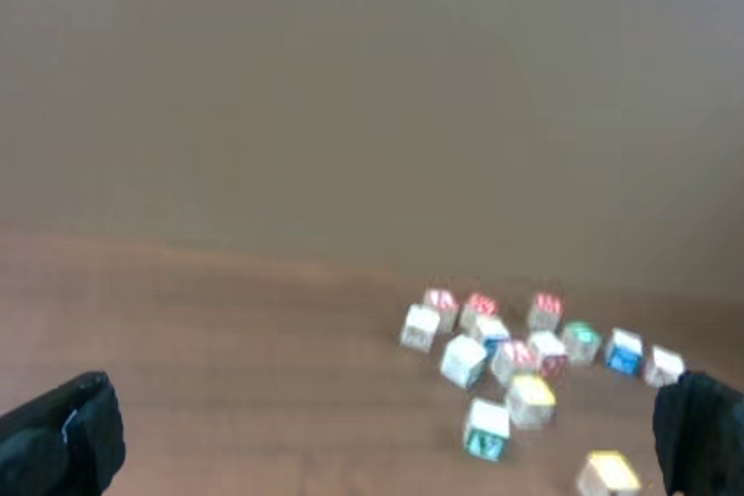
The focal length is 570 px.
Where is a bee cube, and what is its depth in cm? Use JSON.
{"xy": [463, 356], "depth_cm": 52.8}
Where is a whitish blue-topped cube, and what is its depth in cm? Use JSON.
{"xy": [625, 345], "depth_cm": 61.1}
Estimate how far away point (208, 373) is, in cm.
47.0
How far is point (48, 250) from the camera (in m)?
0.569
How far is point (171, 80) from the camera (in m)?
0.560
